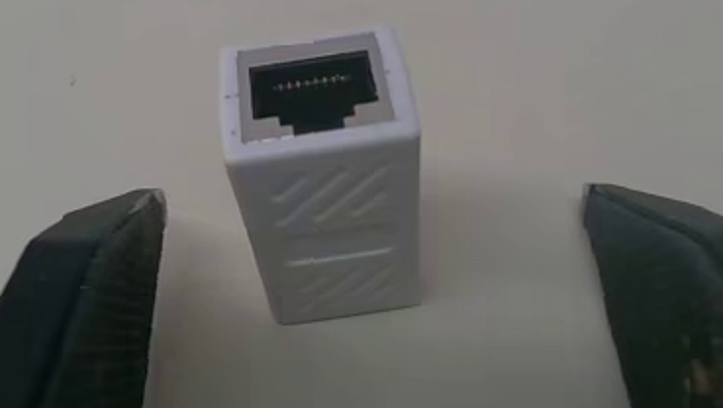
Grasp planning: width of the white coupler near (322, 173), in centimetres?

2.0 cm

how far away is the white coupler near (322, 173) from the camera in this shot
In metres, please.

0.080 m

